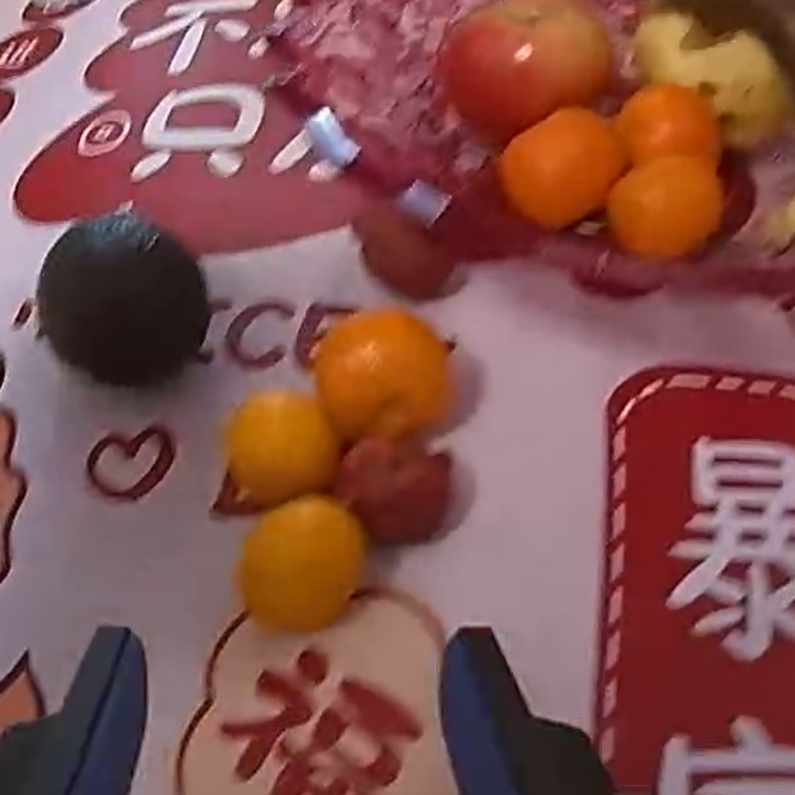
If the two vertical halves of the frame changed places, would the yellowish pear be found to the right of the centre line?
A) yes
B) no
B) no
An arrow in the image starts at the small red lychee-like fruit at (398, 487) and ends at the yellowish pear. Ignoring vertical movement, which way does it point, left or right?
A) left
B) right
B) right
